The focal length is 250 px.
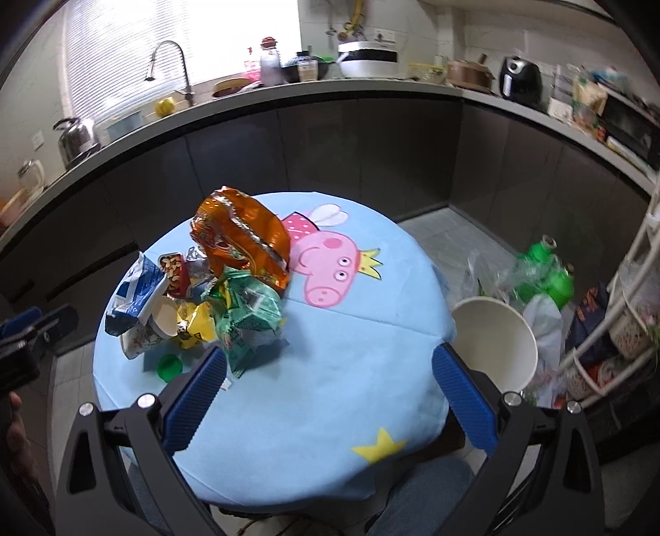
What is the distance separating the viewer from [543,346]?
620 millimetres

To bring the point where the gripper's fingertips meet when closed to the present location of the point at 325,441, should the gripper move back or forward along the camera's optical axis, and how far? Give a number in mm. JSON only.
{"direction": "forward", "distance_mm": 69}

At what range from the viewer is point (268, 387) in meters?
0.24

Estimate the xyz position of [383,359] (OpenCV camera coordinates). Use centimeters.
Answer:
(5.7, 9.1, 25.7)

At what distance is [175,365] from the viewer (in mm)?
257

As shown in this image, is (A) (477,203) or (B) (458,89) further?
(A) (477,203)

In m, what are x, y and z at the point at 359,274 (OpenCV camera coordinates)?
(0.040, 0.000, 0.352)

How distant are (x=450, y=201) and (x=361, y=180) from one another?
0.75 m

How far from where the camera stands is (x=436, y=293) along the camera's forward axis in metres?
0.32

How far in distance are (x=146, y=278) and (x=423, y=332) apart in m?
0.34

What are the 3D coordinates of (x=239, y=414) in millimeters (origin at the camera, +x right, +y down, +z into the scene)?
(-94, 144, 221)

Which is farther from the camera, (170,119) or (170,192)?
(170,192)

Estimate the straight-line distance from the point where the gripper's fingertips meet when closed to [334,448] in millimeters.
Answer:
138

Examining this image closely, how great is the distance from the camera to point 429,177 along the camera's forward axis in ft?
4.29

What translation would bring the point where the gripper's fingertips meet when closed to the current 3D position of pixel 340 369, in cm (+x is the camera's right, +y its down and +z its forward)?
(0.9, 6.3, 12.5)

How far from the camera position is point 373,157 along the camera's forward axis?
1.07m

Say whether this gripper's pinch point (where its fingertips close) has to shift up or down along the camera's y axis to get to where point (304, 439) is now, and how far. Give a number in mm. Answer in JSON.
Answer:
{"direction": "down", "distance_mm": 117}

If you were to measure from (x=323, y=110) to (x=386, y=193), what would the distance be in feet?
1.85

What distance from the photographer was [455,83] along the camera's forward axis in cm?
104.2

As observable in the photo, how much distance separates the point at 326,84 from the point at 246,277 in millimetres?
881

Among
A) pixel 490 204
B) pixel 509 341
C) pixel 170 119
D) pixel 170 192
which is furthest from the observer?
pixel 490 204

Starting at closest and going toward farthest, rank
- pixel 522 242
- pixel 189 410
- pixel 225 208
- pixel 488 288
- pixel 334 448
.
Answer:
pixel 189 410 < pixel 334 448 < pixel 225 208 < pixel 488 288 < pixel 522 242

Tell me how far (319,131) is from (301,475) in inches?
40.73

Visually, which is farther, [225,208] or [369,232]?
[369,232]

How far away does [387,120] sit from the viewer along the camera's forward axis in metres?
0.97

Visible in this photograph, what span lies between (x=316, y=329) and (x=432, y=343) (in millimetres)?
135

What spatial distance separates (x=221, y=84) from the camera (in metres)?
0.81
